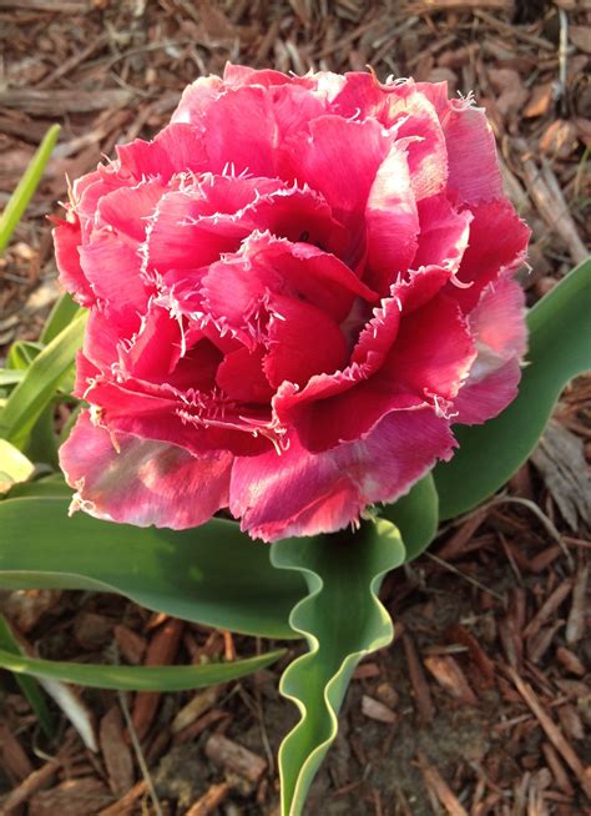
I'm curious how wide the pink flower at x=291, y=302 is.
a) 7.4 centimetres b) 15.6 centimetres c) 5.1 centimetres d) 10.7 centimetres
d) 10.7 centimetres
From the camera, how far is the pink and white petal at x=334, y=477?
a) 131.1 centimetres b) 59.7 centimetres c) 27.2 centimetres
c) 27.2 centimetres
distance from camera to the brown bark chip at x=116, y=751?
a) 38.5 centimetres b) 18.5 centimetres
a) 38.5 centimetres
